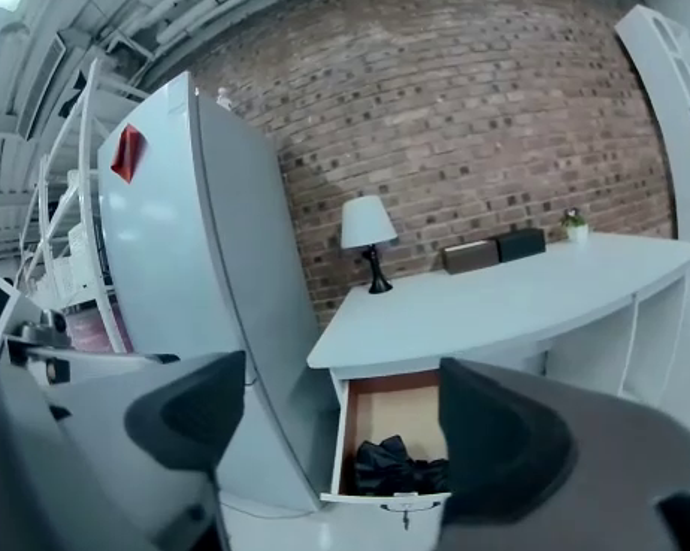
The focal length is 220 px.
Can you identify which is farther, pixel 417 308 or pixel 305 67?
pixel 305 67

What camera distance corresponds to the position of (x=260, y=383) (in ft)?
1.816

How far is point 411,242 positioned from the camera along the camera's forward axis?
0.952 metres

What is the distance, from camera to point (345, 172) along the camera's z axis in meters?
0.933

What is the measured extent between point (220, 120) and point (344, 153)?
551 mm

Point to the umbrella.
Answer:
(398, 466)

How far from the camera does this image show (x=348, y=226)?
79.1cm

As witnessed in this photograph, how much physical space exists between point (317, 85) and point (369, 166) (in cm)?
50.1

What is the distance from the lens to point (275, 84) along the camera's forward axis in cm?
88.4

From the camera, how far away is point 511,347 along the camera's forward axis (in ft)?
1.321

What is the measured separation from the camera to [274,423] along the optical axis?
1.849ft

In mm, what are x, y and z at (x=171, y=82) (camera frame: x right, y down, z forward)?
(-468, -499, 373)

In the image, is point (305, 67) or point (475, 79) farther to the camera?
point (305, 67)

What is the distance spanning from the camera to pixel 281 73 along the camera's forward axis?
34.06 inches

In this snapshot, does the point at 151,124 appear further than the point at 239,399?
Yes

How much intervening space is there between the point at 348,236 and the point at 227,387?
747 mm

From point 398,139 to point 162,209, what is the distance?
916 millimetres

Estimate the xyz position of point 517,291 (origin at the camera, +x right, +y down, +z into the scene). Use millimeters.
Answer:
(476, 56, 540)
